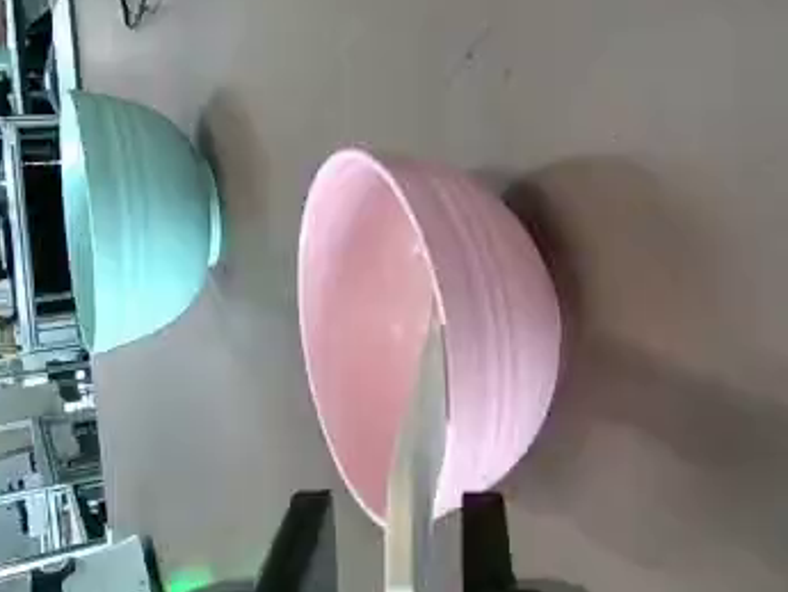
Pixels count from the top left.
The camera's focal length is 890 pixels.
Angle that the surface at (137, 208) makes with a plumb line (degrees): 21
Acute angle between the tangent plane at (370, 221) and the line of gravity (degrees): 23
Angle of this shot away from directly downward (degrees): 66
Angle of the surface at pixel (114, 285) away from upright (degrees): 14
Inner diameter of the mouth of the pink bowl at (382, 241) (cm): 11
